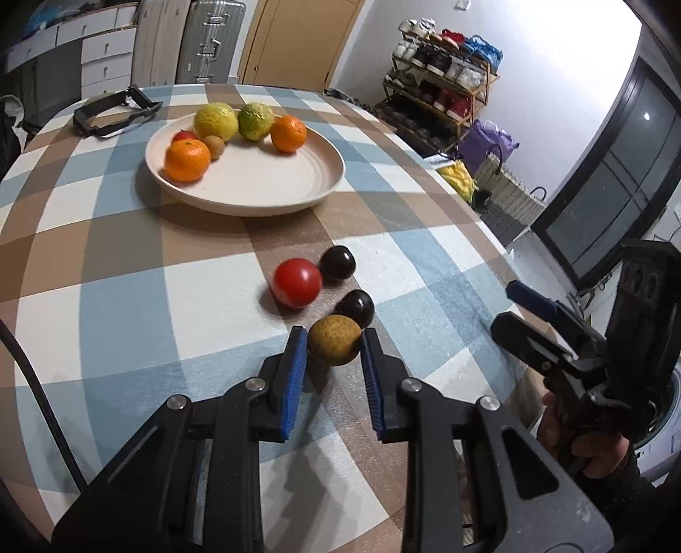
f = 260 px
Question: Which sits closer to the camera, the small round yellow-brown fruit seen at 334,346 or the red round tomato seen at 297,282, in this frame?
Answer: the small round yellow-brown fruit

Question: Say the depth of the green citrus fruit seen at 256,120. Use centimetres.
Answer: 24.1 centimetres

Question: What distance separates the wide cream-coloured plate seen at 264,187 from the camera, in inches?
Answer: 8.9 inches

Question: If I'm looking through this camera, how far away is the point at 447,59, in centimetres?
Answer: 108.0 centimetres

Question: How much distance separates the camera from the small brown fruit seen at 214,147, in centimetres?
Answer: 21.2 centimetres

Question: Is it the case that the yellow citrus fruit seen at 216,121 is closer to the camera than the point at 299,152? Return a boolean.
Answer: true

